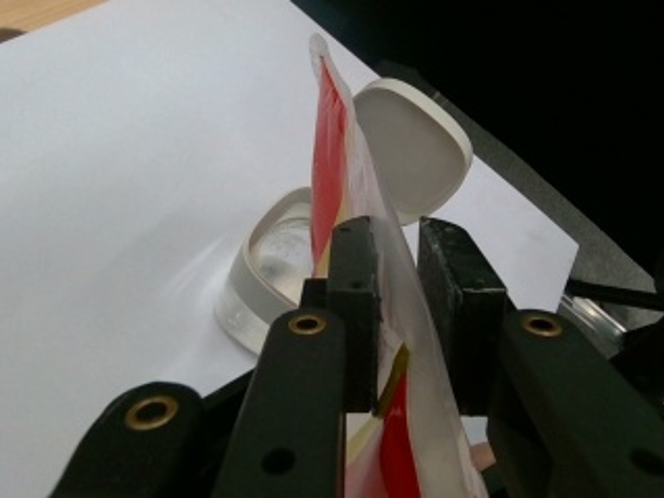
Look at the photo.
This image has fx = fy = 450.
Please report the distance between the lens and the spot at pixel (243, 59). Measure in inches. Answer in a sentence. The spot at pixel (243, 59) sits about 16.9 inches away.
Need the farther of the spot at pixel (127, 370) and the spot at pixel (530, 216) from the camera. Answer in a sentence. The spot at pixel (530, 216) is farther.
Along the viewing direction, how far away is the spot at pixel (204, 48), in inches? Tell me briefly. 16.5 inches or so.
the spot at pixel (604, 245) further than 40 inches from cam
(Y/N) Y.
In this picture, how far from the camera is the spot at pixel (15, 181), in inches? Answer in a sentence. The camera is 12.2 inches from the spot at pixel (15, 181).
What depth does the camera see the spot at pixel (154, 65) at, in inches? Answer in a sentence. Its depth is about 15.4 inches.
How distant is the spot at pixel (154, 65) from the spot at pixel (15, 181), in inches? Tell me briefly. Close to 6.0 inches.
